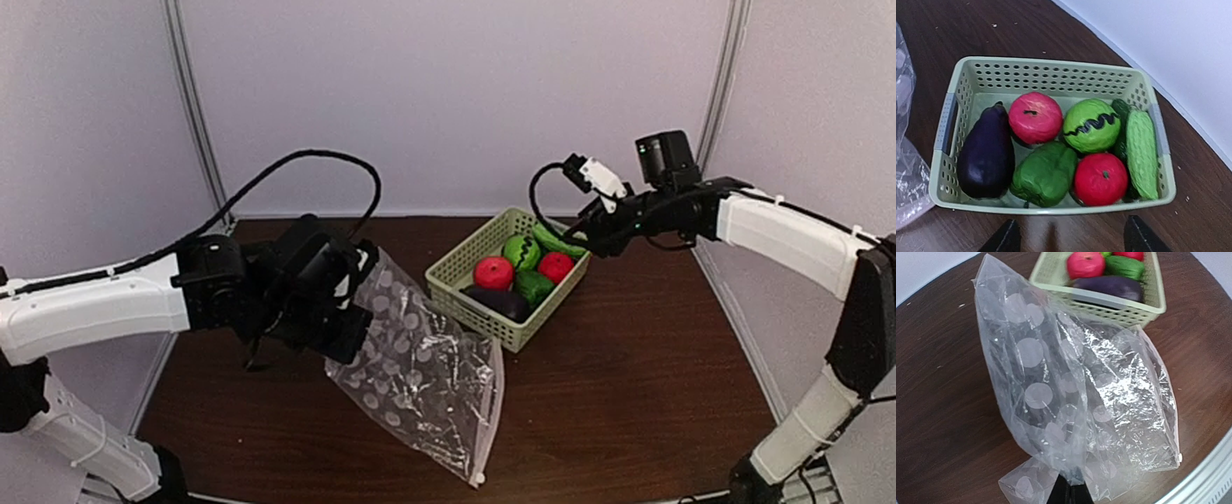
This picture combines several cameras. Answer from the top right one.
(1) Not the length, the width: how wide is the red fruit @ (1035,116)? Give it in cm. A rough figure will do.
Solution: Best guess: 7cm.
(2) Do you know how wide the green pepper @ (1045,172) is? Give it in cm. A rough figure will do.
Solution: About 7cm.
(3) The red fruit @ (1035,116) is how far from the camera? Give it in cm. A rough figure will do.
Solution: 29cm.
